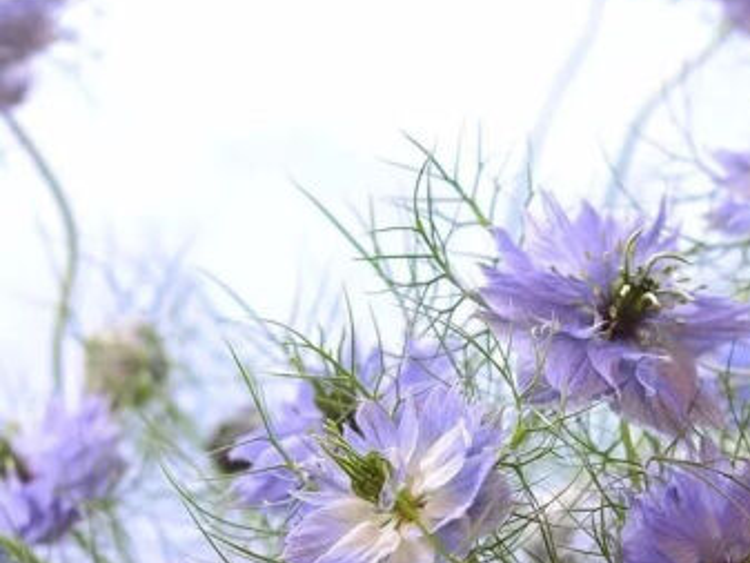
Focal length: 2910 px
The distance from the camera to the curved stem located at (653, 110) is 57 centimeters.
